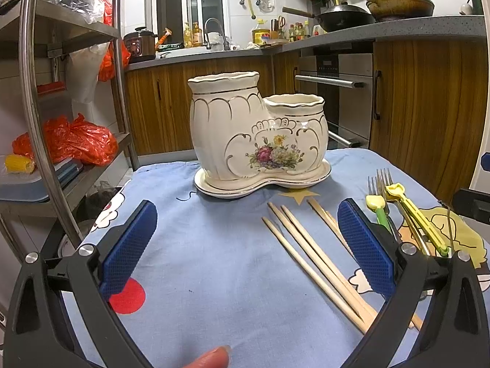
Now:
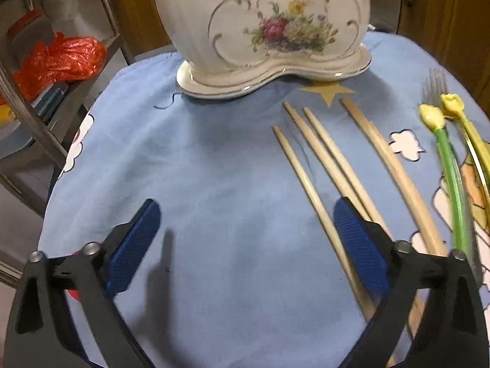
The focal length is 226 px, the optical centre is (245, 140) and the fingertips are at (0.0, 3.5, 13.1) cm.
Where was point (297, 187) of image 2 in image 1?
[278, 247]
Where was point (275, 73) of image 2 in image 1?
[263, 183]
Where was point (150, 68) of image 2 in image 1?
[170, 171]
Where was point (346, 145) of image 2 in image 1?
[309, 226]
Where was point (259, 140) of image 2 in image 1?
[253, 223]
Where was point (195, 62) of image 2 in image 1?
[211, 171]
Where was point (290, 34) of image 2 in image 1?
[274, 157]
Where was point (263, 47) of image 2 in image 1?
[256, 165]
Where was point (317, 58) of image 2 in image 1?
[291, 172]
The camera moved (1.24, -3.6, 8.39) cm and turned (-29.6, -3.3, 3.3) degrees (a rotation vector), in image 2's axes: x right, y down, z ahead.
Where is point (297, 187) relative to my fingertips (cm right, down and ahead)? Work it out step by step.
In image 1: (278, 247)
Lens distortion: too large to triangulate
Depth ≈ 12.9 cm
Right of the camera = (x - centre x) * depth / focal length = (297 - 245) * 12.9 / 226 = 3.0 cm
Down from the camera = (y - centre y) * depth / focal length = (187 - 140) * 12.9 / 226 = 2.7 cm
Offset = (right, down, depth) - fingertips = (3.0, 2.7, 12.9) - (0.0, 3.5, 13.1) = (3.0, -0.8, -0.2) cm
Between the fingers? maybe
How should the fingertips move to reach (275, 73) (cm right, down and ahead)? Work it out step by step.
In image 1: (263, 183)
Lens distortion: too large to triangulate
Depth ≈ 17.8 cm
Right of the camera ≈ 2.5 cm
Down from the camera ≈ -5.5 cm
Offset = (right, down, depth) - fingertips = (2.5, -5.5, 17.8) - (0.0, 3.5, 13.1) = (2.5, -9.0, 4.7) cm
Between the fingers? no
